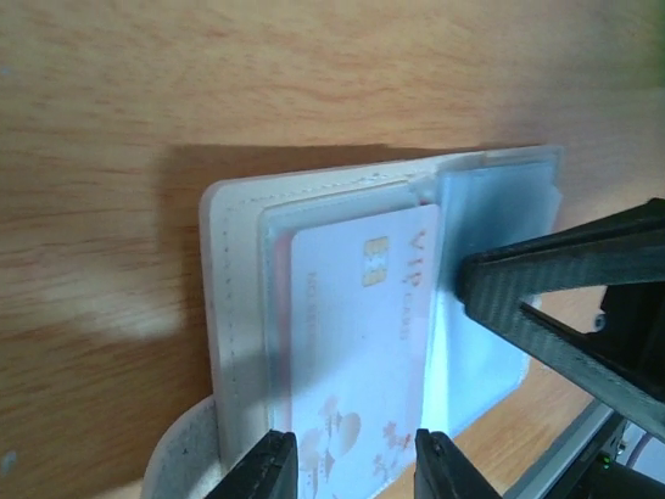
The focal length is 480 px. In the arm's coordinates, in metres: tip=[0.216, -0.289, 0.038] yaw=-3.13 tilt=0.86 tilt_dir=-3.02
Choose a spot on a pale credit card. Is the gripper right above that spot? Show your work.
Pale credit card: pixel (357, 341)
Going straight down, the gripper lands at: (291, 417)
Gap right in the picture ≈ 0.021 m
Gap up in the picture ≈ 0.011 m
Picture right, in the arm's axes = (cos(yaw), sin(yaw)) = (cos(-3.13), sin(-3.13)) = (-1.000, -0.012)
Picture up, in the arm's axes = (-sin(yaw), cos(yaw)) = (0.012, -1.000)
Move = gap right * picture right + gap up * picture up = 0.021 * (-1.000, -0.012) + 0.011 * (0.012, -1.000) = (-0.021, -0.011) m
New position = tip + move = (0.216, -0.289) + (-0.021, -0.011) = (0.195, -0.300) m
Length of the move = sqrt((-0.021)^2 + (-0.011)^2) = 0.024 m
Lined up (within 0.02 m)? 0.024 >= 0.02, so no
